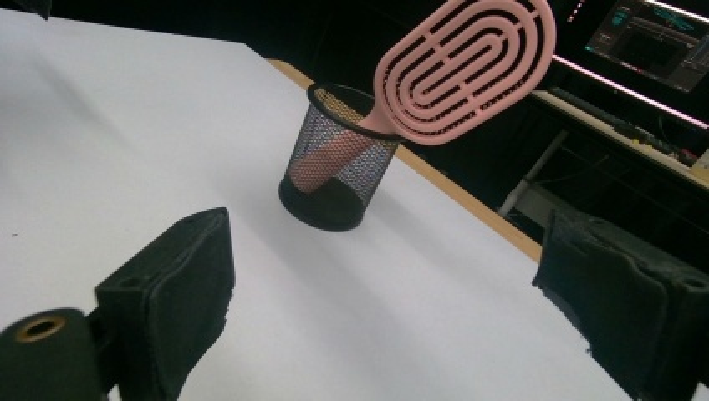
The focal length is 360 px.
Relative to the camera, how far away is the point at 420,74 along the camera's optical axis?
0.239 m

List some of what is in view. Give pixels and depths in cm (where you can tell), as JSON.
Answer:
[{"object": "black mesh cup", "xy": [335, 167]}, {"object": "pink hairbrush", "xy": [464, 71], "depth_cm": 22.9}, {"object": "lit monitor", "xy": [652, 39], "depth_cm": 128.3}]

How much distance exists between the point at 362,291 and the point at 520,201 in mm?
1557

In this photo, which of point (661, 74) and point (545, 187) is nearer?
point (661, 74)

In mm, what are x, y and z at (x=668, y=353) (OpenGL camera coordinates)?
(53, -26, -61)

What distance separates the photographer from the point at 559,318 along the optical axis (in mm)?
341

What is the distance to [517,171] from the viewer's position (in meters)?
1.832

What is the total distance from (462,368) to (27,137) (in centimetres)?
35.2

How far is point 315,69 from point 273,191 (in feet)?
4.466

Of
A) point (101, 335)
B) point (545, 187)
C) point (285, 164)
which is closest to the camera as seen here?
point (101, 335)

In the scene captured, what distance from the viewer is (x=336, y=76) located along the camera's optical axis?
155.1cm

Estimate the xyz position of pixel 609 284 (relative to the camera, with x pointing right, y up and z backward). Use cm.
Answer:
(5.1, -1.7, -7.2)

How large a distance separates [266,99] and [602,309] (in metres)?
0.474

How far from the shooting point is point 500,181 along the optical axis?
6.234 feet

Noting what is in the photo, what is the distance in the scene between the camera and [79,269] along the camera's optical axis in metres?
0.200

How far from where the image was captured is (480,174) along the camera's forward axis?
1981 millimetres

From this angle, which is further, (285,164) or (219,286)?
(285,164)

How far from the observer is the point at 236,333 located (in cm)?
20.6
